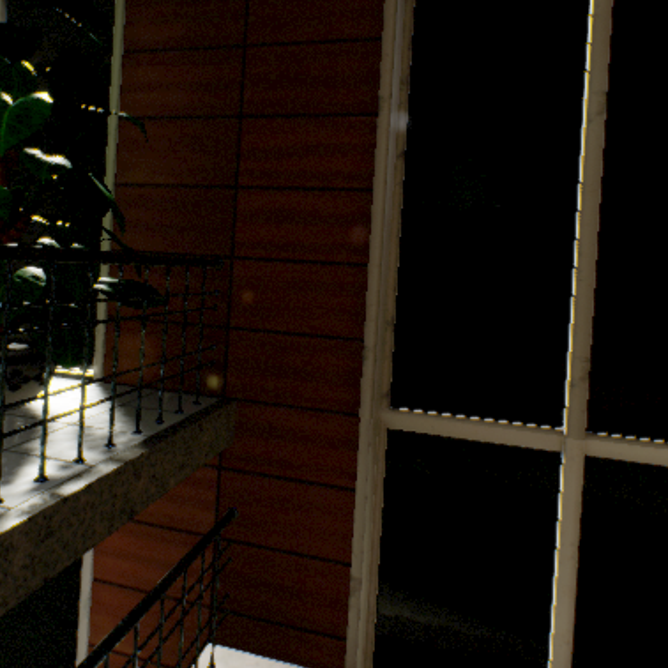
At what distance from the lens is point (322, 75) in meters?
3.69

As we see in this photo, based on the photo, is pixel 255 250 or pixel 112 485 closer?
pixel 112 485

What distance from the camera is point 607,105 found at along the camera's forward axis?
11.6 ft

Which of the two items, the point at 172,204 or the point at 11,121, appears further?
the point at 172,204

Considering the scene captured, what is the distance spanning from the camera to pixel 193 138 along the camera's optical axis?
392 centimetres

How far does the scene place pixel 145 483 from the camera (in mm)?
2896

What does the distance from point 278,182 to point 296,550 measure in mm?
2534

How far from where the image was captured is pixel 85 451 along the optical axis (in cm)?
278

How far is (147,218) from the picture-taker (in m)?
4.05

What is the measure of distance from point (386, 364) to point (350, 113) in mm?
1722

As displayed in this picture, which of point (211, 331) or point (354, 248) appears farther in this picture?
point (211, 331)

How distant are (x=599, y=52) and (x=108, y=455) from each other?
367cm

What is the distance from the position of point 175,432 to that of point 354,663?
2072 millimetres

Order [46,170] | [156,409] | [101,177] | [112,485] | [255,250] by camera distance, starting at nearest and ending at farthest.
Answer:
[112,485], [46,170], [156,409], [255,250], [101,177]

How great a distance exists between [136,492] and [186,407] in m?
0.97

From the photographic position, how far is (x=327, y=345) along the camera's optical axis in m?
3.87

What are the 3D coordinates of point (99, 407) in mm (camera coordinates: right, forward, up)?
(-1503, 3578, -449)

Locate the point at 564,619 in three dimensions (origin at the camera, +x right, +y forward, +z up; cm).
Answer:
(141, 387, -174)

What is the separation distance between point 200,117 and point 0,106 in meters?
1.48

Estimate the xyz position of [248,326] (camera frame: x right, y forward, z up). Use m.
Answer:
(-0.62, 3.97, 0.08)

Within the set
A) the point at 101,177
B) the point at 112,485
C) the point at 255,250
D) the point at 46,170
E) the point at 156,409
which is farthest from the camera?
the point at 101,177

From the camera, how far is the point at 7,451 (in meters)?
2.69

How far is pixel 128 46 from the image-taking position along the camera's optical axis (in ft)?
13.0
